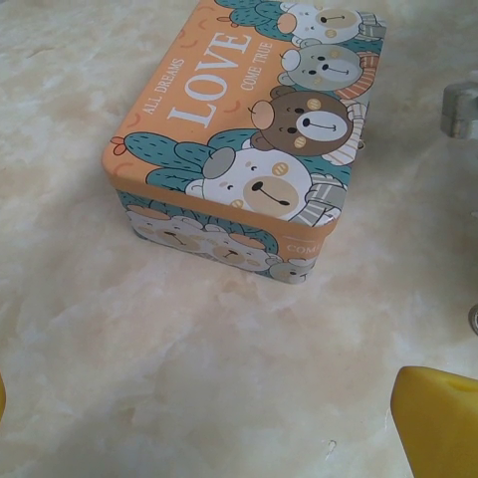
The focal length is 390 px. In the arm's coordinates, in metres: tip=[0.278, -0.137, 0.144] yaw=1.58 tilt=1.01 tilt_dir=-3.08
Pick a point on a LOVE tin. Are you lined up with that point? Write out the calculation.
LOVE tin: at (245, 149)
Going straight down, the gripper lands at: (216, 439)
Error right in the image ≈ 0.020 m
Error up in the image ≈ 0.131 m
Image right, in the arm's axes = (cos(yaw), sin(yaw)) = (cos(1.58), sin(1.58)) = (-0.009, 1.000)
Image up, in the arm's axes = (-sin(yaw), cos(yaw)) = (-1.000, -0.009)
Move = error right · image right + error up · image up = 0.020 · (-0.009, 1.000) + 0.131 · (-1.000, -0.009) = (-0.131, 0.019) m
Target = tip + move = (0.278, -0.137) + (-0.131, 0.019) = (0.147, -0.118) m
Distance to move = √((-0.131)² + 0.019²) = 0.132 m
Lined up (within 0.02 m)? 0.132 ≥ 0.02, so no
